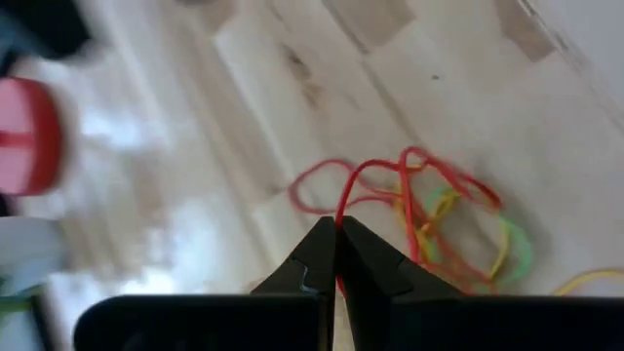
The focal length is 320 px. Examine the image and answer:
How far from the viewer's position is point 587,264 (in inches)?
6.29

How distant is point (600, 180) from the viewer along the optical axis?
0.514 ft

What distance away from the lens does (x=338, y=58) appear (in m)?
0.219

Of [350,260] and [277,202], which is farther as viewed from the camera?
[277,202]

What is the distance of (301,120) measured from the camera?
9.20 inches

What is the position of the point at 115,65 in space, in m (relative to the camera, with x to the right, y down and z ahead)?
(-0.210, -0.119, 0.330)

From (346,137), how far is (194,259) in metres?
0.182

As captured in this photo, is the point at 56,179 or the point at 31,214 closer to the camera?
the point at 56,179

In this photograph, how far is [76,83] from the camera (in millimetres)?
364

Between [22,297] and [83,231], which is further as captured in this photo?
[83,231]

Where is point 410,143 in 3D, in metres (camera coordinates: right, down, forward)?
(0.061, -0.022, 0.198)

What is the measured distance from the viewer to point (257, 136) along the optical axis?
252 millimetres

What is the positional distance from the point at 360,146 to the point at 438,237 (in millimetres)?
76

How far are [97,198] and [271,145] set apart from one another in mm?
244

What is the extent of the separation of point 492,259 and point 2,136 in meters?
0.550

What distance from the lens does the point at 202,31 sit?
0.274 m

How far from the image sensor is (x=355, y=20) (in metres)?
0.212
